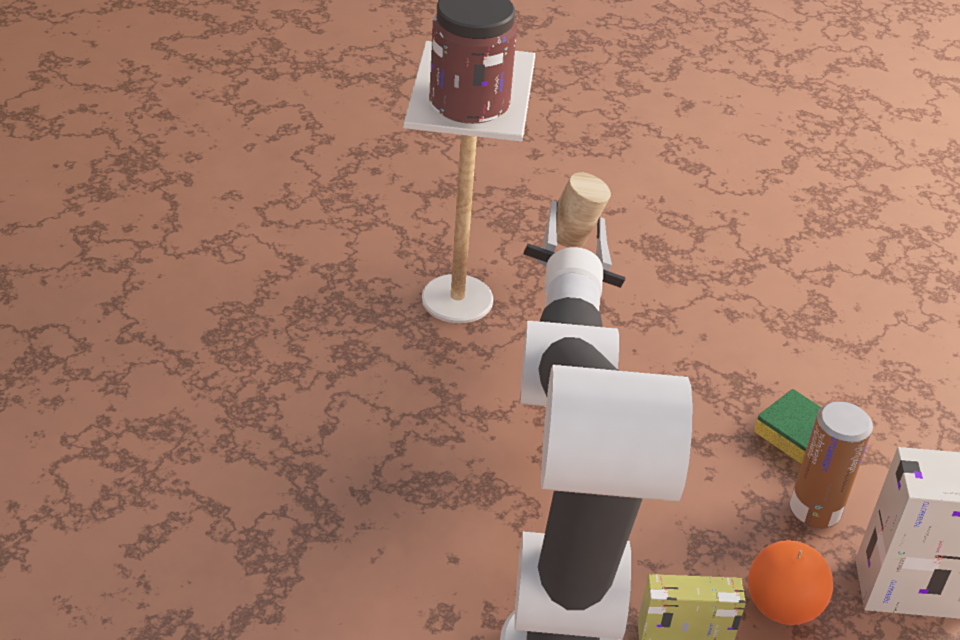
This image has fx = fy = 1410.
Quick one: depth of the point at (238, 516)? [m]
1.38
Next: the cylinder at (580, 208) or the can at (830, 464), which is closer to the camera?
can
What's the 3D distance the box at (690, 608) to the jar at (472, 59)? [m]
0.55
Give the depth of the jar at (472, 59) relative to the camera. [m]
1.34
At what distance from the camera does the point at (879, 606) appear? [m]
1.34
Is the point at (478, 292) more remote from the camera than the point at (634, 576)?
Yes.
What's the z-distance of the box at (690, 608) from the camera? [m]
1.25
